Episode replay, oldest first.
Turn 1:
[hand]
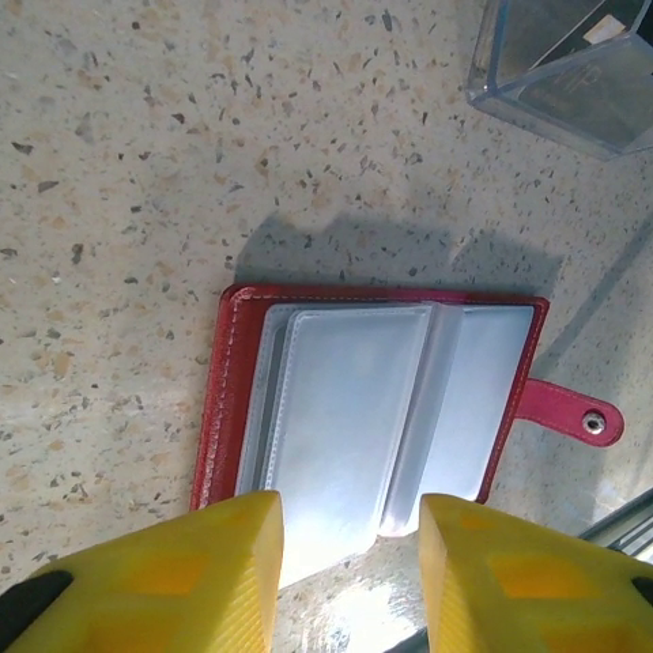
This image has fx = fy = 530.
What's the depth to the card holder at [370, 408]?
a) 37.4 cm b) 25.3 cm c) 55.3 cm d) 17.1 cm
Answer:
d) 17.1 cm
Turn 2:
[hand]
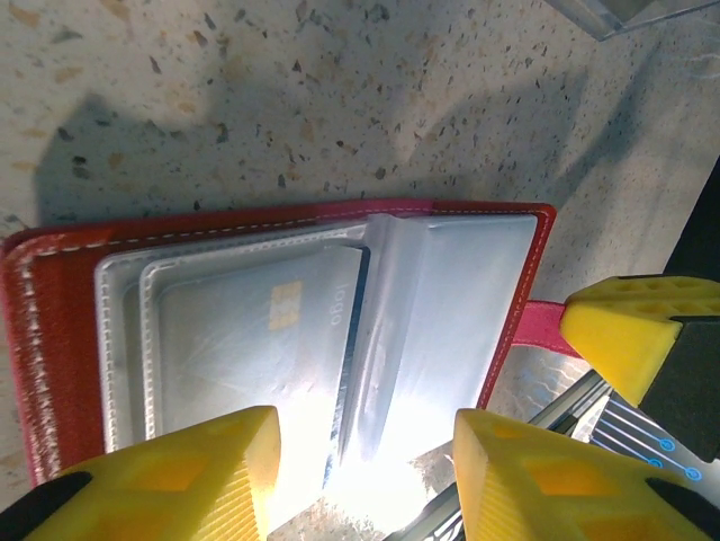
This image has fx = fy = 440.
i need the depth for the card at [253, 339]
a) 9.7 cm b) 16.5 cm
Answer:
a) 9.7 cm
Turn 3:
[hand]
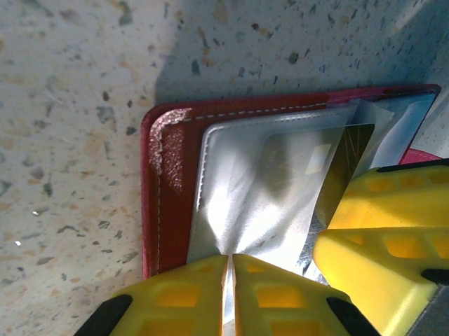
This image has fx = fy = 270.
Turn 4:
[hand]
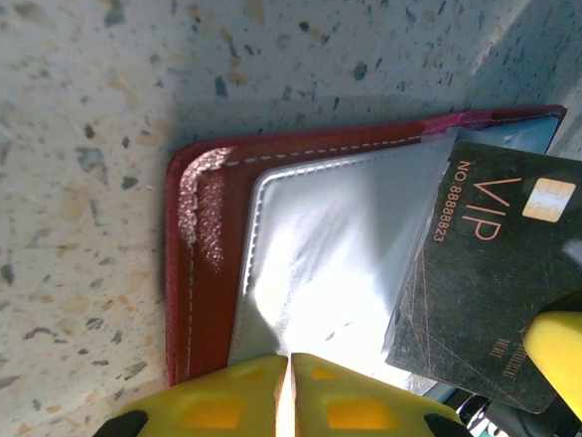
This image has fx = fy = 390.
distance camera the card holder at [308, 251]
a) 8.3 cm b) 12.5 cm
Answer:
a) 8.3 cm
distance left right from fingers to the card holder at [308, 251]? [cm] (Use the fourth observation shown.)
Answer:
Right by 0.5 cm.
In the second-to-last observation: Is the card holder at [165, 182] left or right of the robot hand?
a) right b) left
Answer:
b) left
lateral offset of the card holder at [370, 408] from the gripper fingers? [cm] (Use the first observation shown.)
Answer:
Right by 0.6 cm.
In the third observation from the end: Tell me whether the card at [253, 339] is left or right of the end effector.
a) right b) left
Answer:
b) left
